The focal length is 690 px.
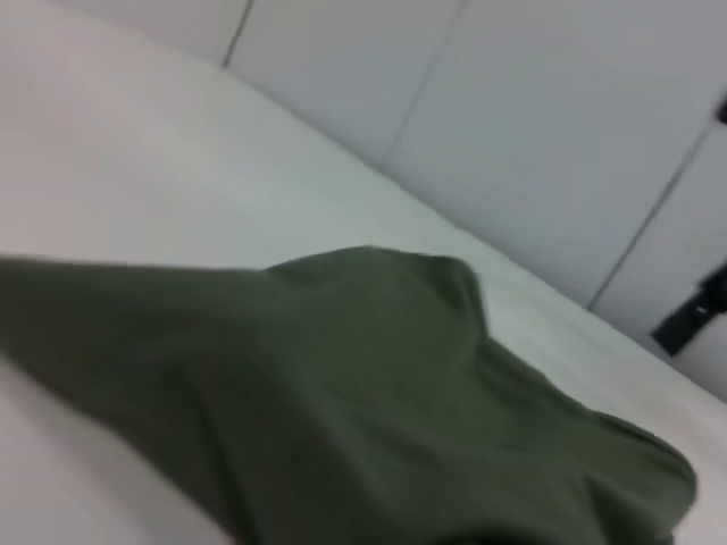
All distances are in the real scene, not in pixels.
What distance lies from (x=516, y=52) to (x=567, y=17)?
7.8 cm

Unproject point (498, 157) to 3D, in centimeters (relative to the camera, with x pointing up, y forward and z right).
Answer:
(16.9, 97.8, 20.1)

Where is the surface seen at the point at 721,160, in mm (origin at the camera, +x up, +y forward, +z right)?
(136, 817, 427)

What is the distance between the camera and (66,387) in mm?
232

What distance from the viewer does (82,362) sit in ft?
0.757

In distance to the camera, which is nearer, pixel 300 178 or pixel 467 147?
pixel 300 178

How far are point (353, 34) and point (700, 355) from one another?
2.293 ft

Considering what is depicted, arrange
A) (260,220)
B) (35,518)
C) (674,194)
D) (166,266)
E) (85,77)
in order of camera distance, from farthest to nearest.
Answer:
(674,194), (85,77), (260,220), (166,266), (35,518)

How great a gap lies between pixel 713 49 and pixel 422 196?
41.9cm

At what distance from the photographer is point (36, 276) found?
24.2 cm

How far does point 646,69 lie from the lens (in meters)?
0.866

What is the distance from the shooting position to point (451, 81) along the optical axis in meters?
1.023

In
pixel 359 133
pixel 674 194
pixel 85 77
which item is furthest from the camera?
pixel 359 133

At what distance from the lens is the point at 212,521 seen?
0.217m

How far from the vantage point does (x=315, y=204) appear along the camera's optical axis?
67.1 centimetres

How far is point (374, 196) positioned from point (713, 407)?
445 mm

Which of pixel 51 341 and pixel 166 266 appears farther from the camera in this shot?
pixel 166 266

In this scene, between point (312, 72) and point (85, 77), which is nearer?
point (85, 77)

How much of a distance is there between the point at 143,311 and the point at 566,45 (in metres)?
0.839

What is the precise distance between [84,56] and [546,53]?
1.919 feet

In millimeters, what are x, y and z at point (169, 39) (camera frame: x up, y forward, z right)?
(395, 1157, -308)

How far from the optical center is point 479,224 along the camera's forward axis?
99.2 centimetres

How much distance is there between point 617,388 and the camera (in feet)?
1.982
